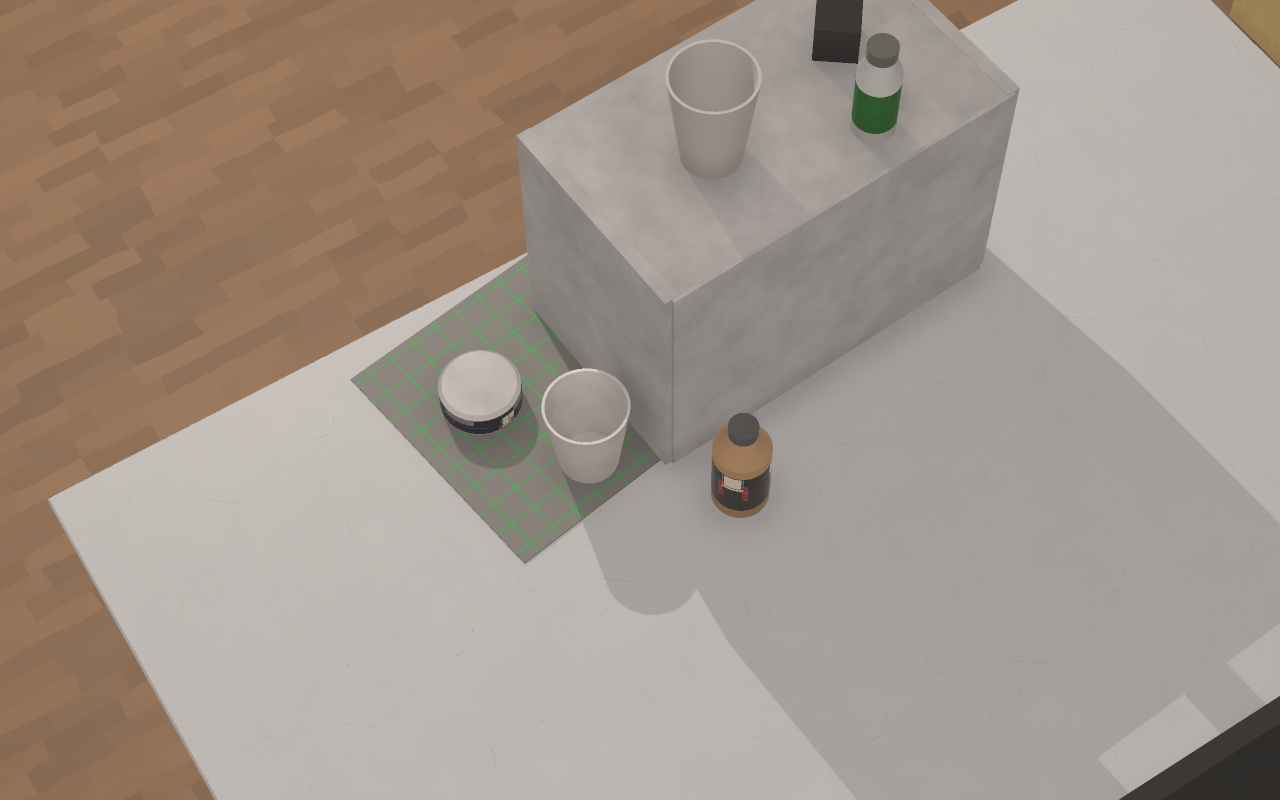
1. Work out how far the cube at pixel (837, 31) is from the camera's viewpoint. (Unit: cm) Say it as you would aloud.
Two hundred ten centimetres.
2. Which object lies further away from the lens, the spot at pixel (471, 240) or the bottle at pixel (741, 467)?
The spot at pixel (471, 240).
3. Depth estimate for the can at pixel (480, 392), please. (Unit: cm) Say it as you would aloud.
Two hundred twenty-five centimetres.
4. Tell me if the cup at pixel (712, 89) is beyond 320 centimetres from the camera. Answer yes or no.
No.
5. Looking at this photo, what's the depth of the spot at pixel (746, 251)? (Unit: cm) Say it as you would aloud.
Two hundred two centimetres.
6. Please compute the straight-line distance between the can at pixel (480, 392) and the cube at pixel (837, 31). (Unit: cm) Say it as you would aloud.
Fifty-one centimetres.
